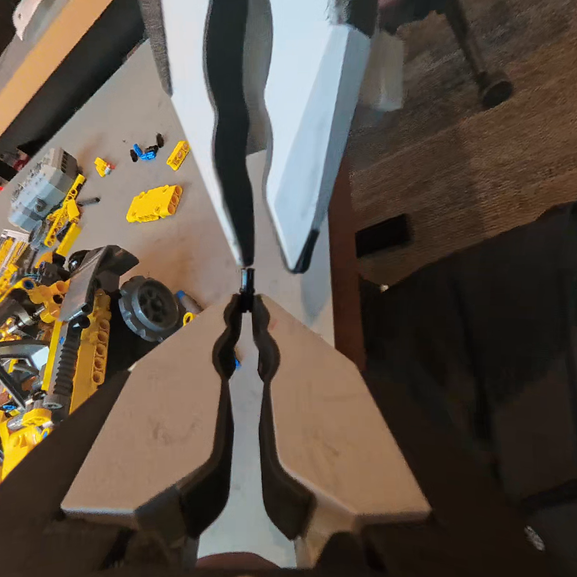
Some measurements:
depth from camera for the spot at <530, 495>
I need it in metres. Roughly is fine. 0.20 metres.
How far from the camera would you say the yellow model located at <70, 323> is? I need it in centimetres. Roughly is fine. 18 centimetres.
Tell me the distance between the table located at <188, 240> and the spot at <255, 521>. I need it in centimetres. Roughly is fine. 18 centimetres.
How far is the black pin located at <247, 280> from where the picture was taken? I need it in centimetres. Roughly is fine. 14 centimetres.
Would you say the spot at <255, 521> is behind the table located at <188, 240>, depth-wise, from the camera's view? Nope.
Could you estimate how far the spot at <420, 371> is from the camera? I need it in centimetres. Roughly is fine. 27 centimetres.
